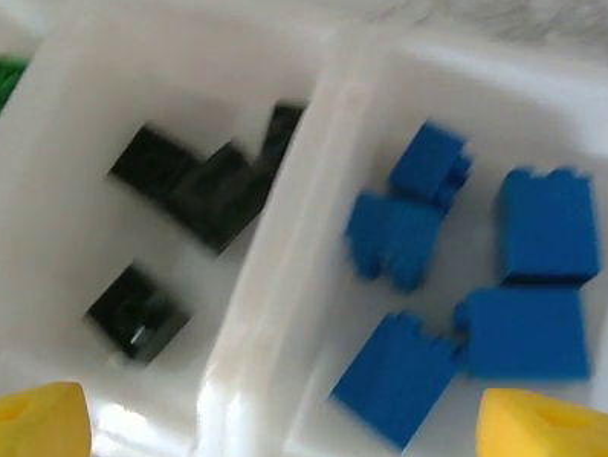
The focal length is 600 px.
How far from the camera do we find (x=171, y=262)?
28.6 centimetres

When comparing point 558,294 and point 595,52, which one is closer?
point 558,294

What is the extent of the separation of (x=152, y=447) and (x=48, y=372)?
5.1 cm

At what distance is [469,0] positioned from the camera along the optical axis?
1.002 ft

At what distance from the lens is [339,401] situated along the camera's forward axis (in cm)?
22.3

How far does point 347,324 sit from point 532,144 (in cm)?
10.6

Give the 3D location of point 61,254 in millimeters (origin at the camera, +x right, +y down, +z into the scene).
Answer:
(-111, 12, 273)

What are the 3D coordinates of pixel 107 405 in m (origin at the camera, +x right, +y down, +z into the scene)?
(-0.073, 0.066, 0.226)

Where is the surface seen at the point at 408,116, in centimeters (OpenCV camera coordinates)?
(4.4, -4.7, 25.2)

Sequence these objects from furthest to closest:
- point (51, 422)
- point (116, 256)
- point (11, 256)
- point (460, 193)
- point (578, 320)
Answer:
point (116, 256), point (460, 193), point (11, 256), point (578, 320), point (51, 422)

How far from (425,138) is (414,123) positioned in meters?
0.010

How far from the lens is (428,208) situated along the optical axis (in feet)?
0.737

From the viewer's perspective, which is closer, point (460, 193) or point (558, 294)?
point (558, 294)

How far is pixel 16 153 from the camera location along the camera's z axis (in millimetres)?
227

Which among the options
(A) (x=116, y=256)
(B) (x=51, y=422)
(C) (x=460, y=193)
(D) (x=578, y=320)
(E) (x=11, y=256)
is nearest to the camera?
(B) (x=51, y=422)

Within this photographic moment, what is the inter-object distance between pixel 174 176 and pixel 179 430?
0.366 ft

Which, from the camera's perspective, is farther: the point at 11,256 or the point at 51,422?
the point at 11,256

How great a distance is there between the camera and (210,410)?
0.190 metres

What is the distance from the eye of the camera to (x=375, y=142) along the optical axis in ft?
0.749

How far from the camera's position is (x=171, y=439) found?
8.56 inches

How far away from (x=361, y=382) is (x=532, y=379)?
0.196ft

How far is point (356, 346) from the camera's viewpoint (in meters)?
0.259
